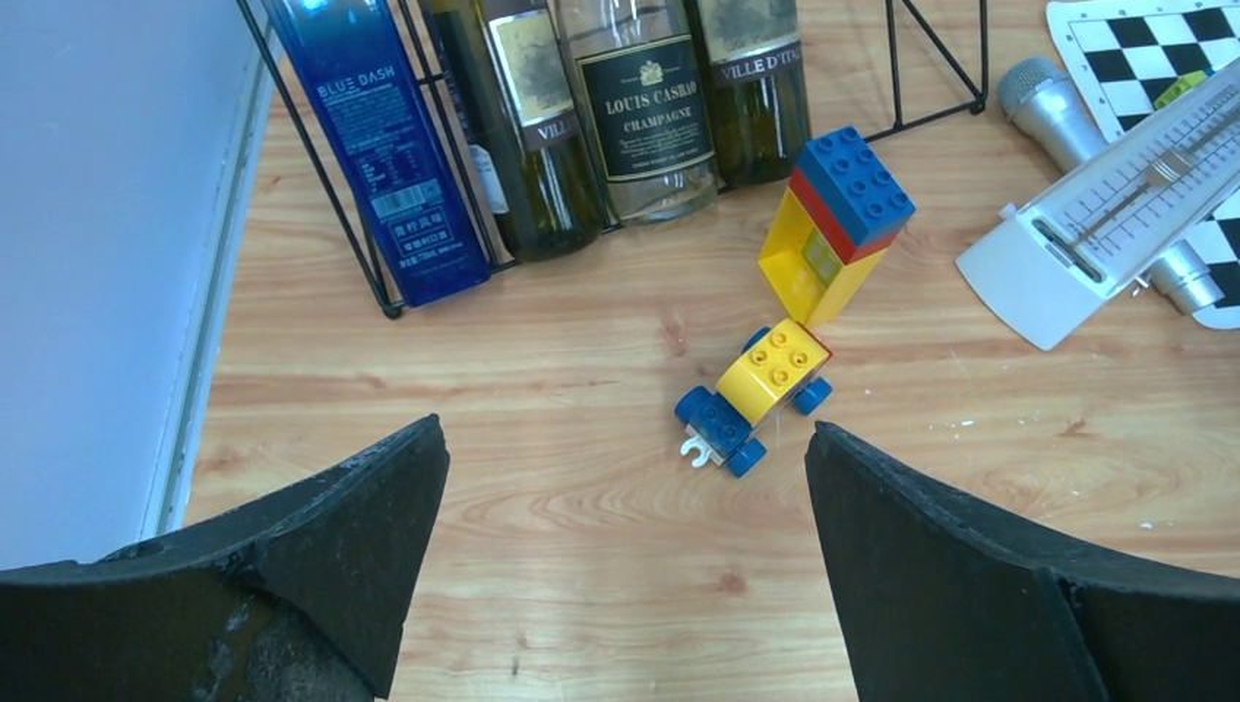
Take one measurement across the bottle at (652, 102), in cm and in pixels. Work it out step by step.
Physical span ≈ 7.7 cm
Edge pixels: (585, 116), (702, 92)
Apparent span = √((702 - 585)² + (116 - 92)²) = 119 px
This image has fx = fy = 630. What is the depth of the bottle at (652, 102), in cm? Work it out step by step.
Depth = focal length · physical span / apparent span = 630 · 7.7 / 119 = 40.8 cm
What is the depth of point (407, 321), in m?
0.45
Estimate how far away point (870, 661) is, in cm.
11.2
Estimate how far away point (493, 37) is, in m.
0.36
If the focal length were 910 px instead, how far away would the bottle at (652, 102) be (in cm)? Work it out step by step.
Depth = focal length · physical span / apparent span = 910 · 7.7 / 119 = 58.9 cm
